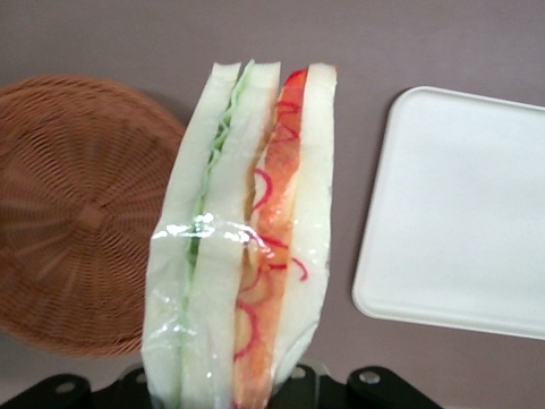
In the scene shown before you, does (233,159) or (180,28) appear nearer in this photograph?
(233,159)

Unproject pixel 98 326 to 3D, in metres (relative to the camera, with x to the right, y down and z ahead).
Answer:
(-0.195, 0.137, 0.499)

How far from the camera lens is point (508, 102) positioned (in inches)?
17.92

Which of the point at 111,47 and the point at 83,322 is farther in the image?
the point at 83,322

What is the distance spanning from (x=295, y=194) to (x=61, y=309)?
1.537 ft

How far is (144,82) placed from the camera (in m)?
0.460

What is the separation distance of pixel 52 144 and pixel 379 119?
0.346 m

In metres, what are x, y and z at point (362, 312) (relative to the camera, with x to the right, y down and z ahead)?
(0.107, 0.128, 0.523)

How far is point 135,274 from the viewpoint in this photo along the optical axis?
1.655ft

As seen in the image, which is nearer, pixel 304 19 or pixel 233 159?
pixel 233 159

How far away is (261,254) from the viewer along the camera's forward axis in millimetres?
116

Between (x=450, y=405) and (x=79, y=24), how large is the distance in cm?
61.6

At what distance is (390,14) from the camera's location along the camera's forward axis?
43.9cm

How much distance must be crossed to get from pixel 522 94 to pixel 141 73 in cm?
40.4

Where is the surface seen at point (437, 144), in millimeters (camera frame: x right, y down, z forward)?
(179, -65, 469)

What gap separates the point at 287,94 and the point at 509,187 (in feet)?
1.364

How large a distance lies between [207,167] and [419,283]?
43.7cm

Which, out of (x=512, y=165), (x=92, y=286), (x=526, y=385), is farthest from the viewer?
(x=526, y=385)

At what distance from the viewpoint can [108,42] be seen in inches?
17.74

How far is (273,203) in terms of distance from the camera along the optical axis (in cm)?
12.3

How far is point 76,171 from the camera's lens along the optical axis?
1.549 feet

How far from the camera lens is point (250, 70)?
16.8cm

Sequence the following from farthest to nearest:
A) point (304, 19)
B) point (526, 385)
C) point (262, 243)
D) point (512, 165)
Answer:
point (526, 385) > point (512, 165) > point (304, 19) > point (262, 243)
